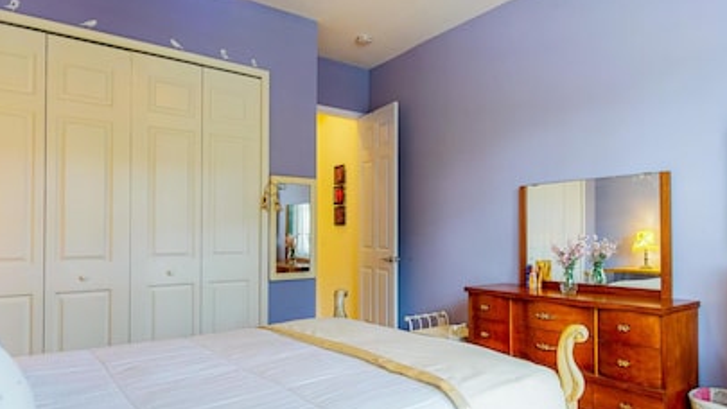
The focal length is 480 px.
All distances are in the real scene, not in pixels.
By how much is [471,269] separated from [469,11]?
6.63 feet

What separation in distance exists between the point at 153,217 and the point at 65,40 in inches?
44.8

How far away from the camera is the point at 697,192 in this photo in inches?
94.0

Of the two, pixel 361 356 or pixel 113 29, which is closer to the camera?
pixel 361 356

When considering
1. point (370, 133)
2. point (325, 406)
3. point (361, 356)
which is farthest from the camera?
point (370, 133)

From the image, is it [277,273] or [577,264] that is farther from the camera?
[277,273]

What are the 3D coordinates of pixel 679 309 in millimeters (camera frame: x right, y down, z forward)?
(1584, 526, 2213)

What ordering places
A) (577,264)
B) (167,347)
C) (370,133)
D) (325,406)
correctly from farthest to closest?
1. (370,133)
2. (577,264)
3. (167,347)
4. (325,406)

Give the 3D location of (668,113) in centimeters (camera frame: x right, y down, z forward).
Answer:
(171, -51, 253)

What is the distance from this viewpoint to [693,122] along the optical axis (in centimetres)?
242

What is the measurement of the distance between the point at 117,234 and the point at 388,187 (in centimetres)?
210

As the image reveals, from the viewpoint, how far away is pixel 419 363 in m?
1.59

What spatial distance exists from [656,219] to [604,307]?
0.64 meters

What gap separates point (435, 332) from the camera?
3490 mm

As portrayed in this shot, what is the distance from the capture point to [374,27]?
4.07 meters

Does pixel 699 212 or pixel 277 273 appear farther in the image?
pixel 277 273

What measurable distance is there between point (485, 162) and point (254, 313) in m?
2.08

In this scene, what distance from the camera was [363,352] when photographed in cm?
175

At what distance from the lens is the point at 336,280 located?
5.63m

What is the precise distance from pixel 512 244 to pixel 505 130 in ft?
2.85

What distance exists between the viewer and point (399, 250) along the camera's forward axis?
460 centimetres

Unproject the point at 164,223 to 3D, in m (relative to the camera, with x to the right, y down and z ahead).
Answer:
(-1.28, 0.13, 3.40)

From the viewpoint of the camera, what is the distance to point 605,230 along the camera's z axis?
2.78 meters
